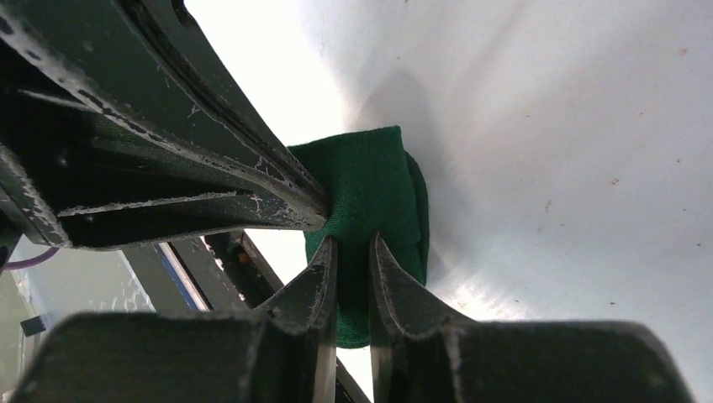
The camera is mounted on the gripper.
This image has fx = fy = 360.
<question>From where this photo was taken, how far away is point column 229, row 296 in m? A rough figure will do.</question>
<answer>About 0.26m.</answer>
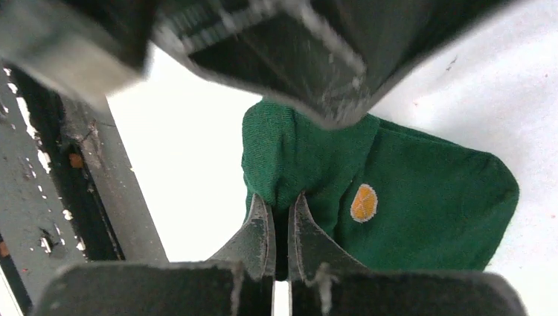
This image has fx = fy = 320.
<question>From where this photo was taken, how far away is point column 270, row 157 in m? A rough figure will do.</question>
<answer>About 0.12m.</answer>
